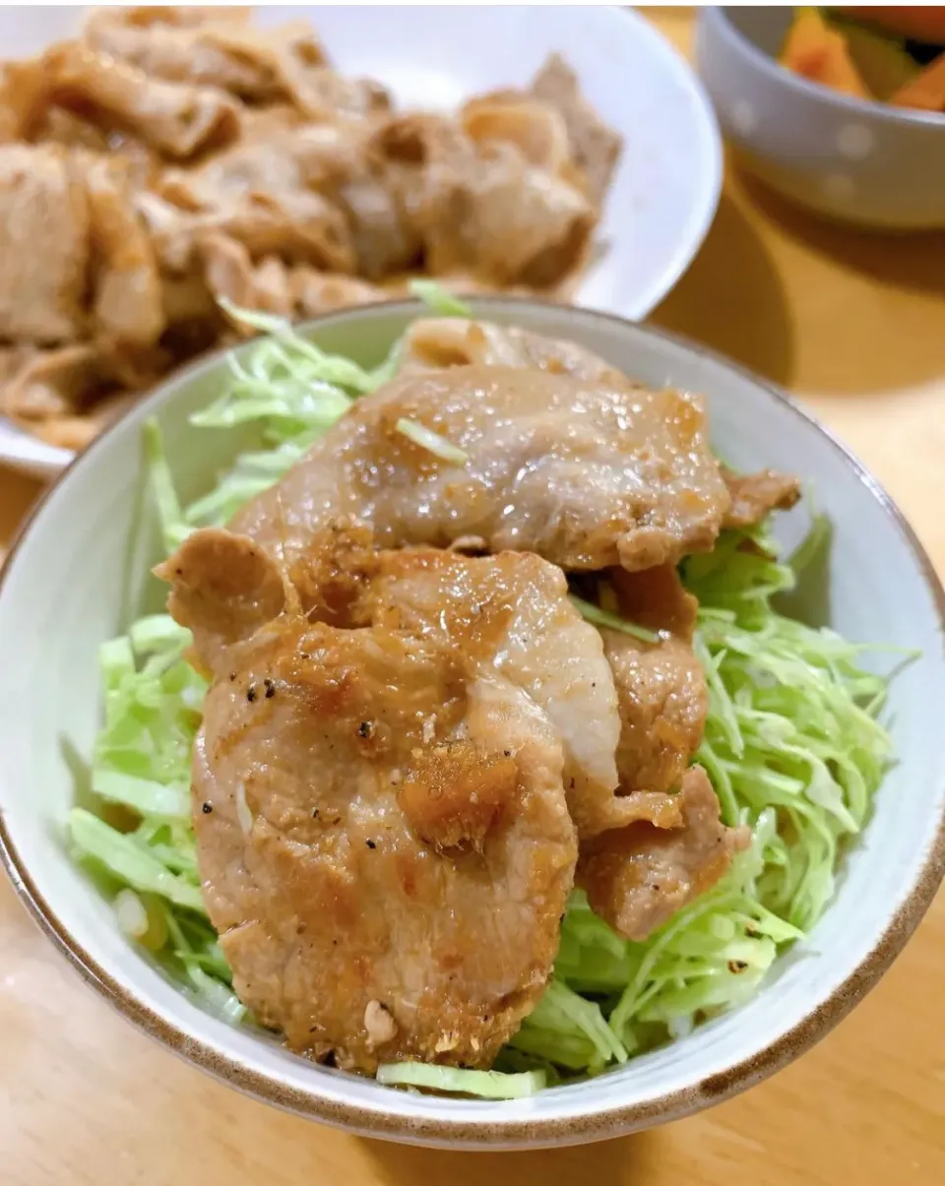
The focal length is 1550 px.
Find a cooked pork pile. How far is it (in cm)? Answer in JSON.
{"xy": [454, 694], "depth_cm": 20.9}
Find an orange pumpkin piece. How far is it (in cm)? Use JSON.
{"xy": [821, 55], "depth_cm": 38.1}
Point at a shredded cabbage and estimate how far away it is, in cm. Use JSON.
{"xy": [602, 978], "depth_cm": 22.2}
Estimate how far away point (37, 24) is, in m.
0.41
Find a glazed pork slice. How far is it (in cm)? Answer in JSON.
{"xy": [387, 787], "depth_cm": 20.7}
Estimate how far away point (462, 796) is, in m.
0.20
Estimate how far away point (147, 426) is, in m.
0.25
